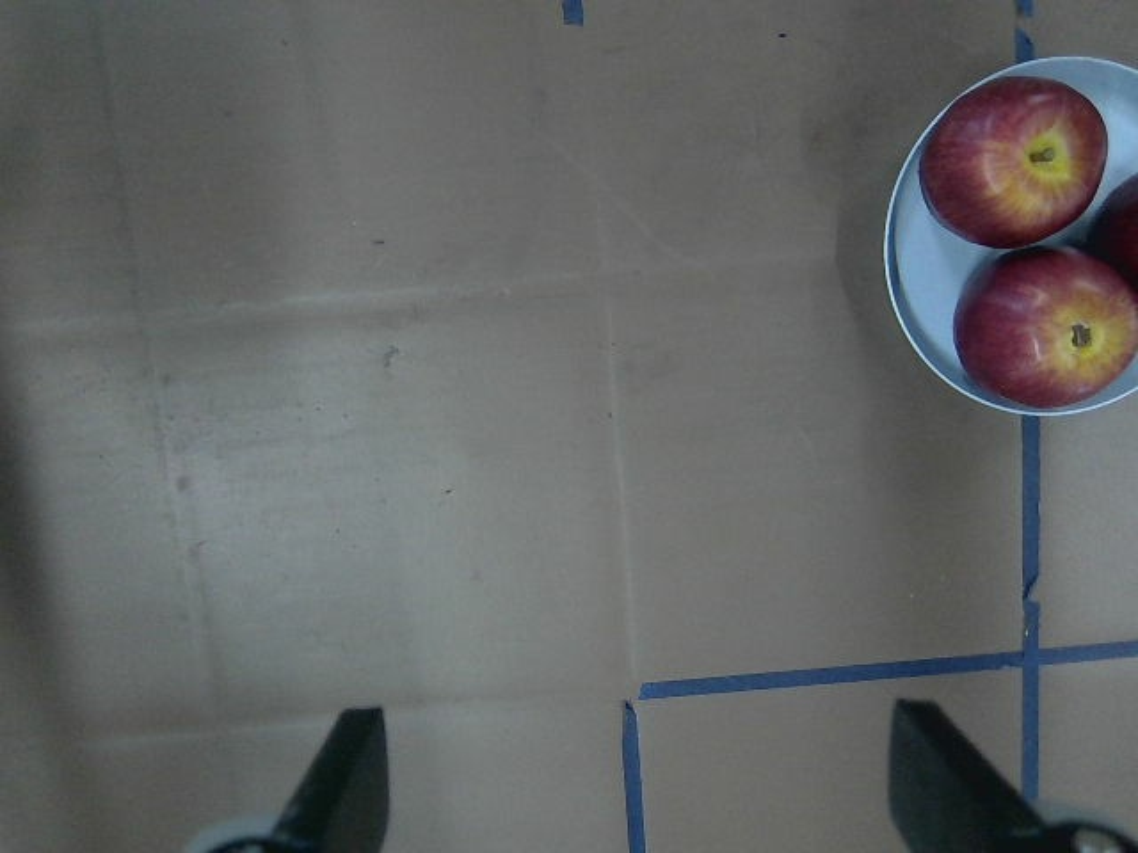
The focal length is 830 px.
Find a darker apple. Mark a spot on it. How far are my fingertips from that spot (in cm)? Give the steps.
Where the fingertips would meet: at (634, 726), depth ≈ 16.0 cm
Darker apple: at (1014, 159), depth ≈ 37.0 cm
Forward = object depth − fingertip depth = 37.0 − 16.0 = 21.0 cm
Right of the fingertips ≈ 18.7 cm
Down from the fingertips ≈ -17.9 cm
Total distance = √(forward² + right² + down²) = √(21.0² + 18.7² + (-17.9)²) = 33.3 cm
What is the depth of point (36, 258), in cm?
44.1
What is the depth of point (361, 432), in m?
0.46
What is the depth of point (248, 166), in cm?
43.6
